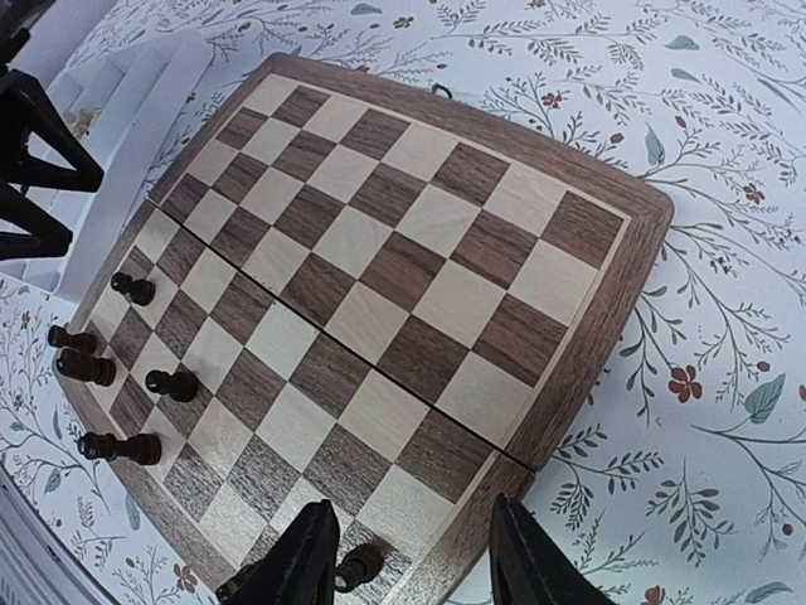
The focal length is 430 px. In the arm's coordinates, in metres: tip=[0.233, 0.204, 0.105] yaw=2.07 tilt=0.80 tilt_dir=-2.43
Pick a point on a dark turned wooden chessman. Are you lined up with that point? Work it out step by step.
Dark turned wooden chessman: at (144, 448)
Spot straight below the gripper: (448, 489)
Error right in the image ≈ -0.152 m
Error up in the image ≈ 0.010 m
Image right, in the arm's axes = (cos(yaw), sin(yaw)) = (cos(2.07), sin(2.07)) = (-0.479, 0.878)
Image up, in the arm's axes = (-sin(yaw), cos(yaw)) = (-0.878, -0.479)
Move = error right · image right + error up · image up = -0.152 · (-0.479, 0.878) + 0.010 · (-0.878, -0.479) = (0.064, -0.138) m
New position = tip + move = (0.233, 0.204) + (0.064, -0.138) = (0.297, 0.066) m
Length of the move = √(0.064² + (-0.138)²) = 0.152 m
Lined up (within 0.02 m)? 0.152 ≥ 0.02, so no
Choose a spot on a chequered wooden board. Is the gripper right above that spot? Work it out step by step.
Chequered wooden board: at (437, 255)
Spot straight below the gripper: (448, 489)
Error right in the image ≈ -0.001 m
Error up in the image ≈ 0.101 m
Image right, in the arm's axes = (cos(yaw), sin(yaw)) = (cos(2.07), sin(2.07)) = (-0.479, 0.878)
Image up, in the arm's axes = (-sin(yaw), cos(yaw)) = (-0.878, -0.479)
Move = error right · image right + error up · image up = -0.001 · (-0.479, 0.878) + 0.101 · (-0.878, -0.479) = (-0.088, -0.049) m
New position = tip + move = (0.233, 0.204) + (-0.088, -0.049) = (0.145, 0.155) m
Length of the move = √((-0.088)² + (-0.049)²) = 0.101 m
Lined up (within 0.02 m)? 0.101 ≥ 0.02, so no
